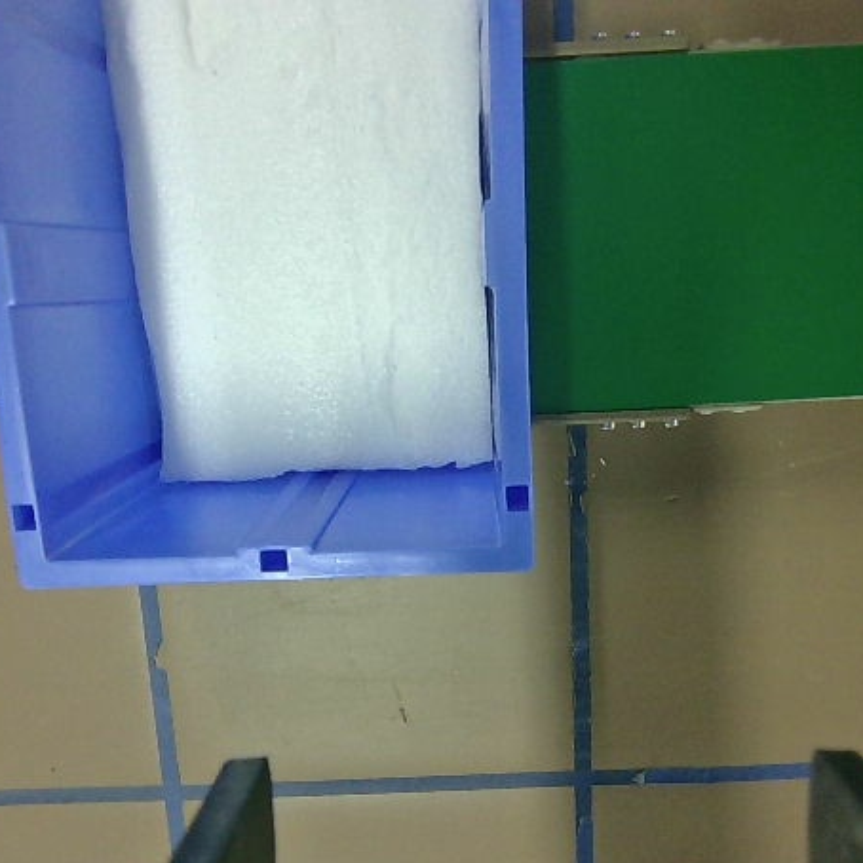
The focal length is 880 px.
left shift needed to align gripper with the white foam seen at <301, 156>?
Yes.
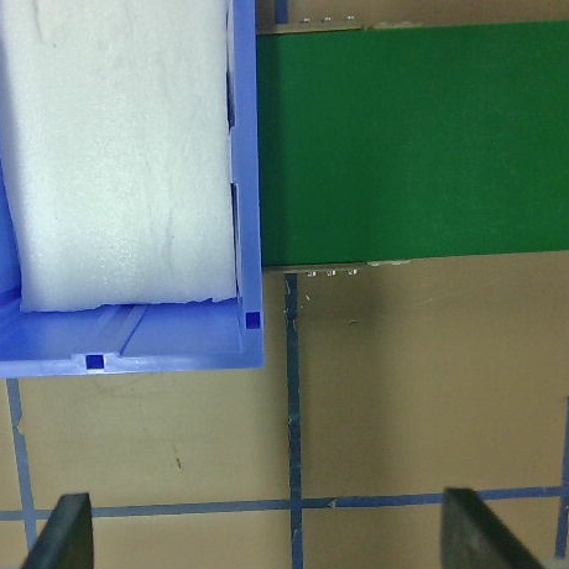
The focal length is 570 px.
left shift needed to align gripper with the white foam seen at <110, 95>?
Yes.
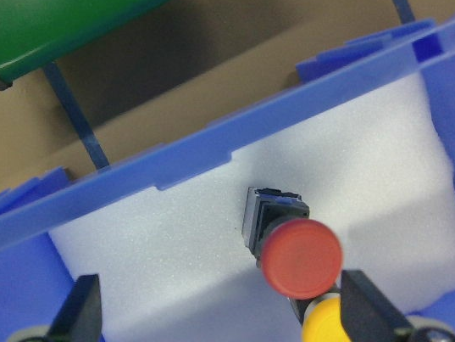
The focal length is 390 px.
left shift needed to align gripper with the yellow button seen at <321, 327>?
No.
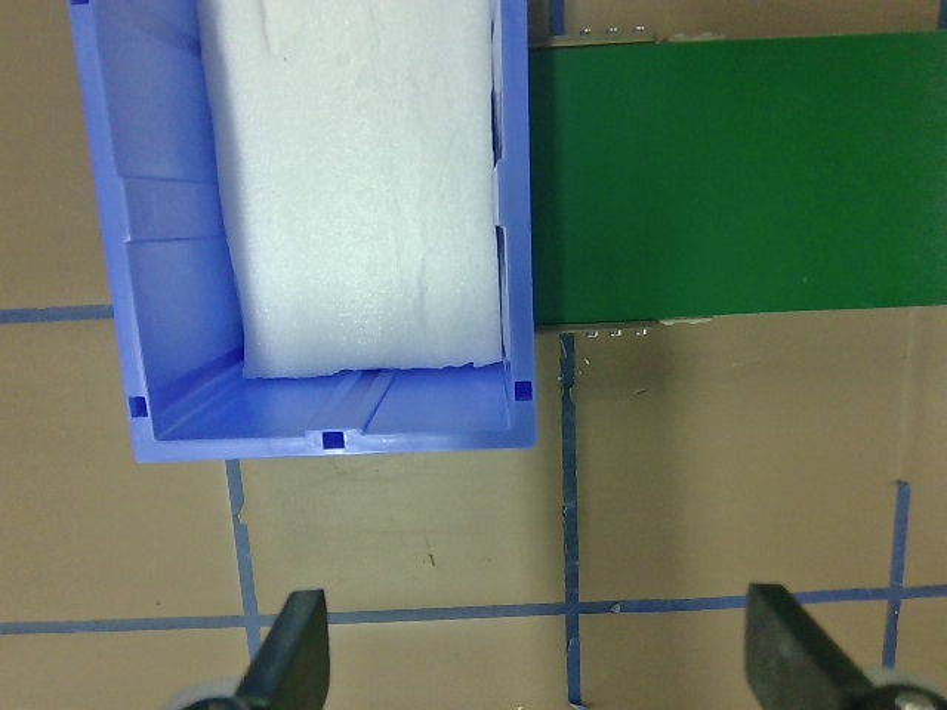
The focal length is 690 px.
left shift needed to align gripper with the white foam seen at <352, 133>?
Yes.
